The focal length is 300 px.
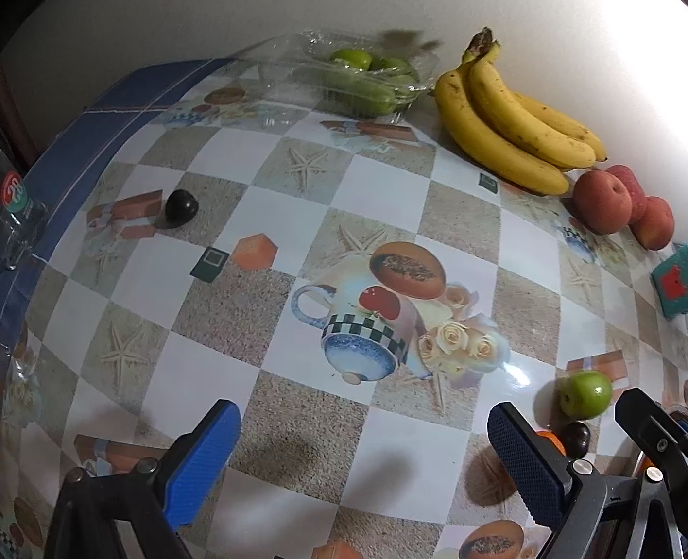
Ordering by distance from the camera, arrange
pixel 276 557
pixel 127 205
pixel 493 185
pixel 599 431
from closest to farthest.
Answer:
pixel 276 557 < pixel 599 431 < pixel 127 205 < pixel 493 185

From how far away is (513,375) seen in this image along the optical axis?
0.564 feet

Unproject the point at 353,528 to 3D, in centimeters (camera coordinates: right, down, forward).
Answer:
(0.3, 13.8, 12.4)

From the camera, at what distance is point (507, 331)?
185 mm

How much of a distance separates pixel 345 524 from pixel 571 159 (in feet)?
1.171

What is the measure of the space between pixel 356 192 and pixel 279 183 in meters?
0.061

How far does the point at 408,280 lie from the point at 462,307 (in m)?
0.041

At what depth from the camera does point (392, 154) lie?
0.815ft

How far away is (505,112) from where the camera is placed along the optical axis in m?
0.217

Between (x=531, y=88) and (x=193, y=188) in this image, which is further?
(x=531, y=88)

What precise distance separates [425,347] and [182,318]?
0.512 ft

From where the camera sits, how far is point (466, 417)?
6.23 inches

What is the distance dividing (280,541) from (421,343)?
5.90 inches

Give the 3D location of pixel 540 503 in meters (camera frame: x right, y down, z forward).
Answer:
(0.056, 0.062, 0.053)

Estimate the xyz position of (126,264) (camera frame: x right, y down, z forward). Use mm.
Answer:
(-167, -17, 185)

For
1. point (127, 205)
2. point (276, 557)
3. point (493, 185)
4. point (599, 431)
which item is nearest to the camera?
point (276, 557)

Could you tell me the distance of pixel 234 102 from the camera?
0.918ft

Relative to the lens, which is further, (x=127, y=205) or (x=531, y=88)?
(x=531, y=88)

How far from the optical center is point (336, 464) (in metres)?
0.142

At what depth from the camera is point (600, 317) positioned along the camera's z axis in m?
0.198

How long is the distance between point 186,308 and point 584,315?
0.312 metres

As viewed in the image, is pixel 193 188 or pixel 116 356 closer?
pixel 116 356

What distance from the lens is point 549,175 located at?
0.232m
